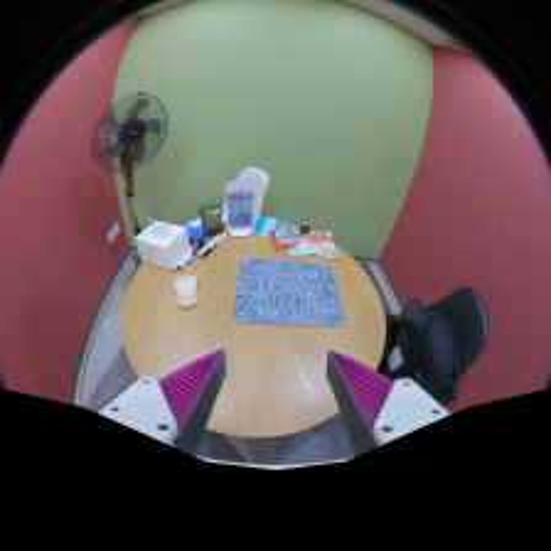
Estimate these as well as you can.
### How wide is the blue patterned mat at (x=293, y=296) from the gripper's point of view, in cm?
29.7 centimetres

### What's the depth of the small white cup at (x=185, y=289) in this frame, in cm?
53.1 centimetres

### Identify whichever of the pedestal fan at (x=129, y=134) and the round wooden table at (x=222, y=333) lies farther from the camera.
the pedestal fan

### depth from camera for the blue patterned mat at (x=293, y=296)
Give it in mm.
607 millimetres

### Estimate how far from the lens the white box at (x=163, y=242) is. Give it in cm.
57.3 centimetres

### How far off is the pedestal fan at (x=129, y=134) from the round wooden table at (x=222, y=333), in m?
0.995 metres

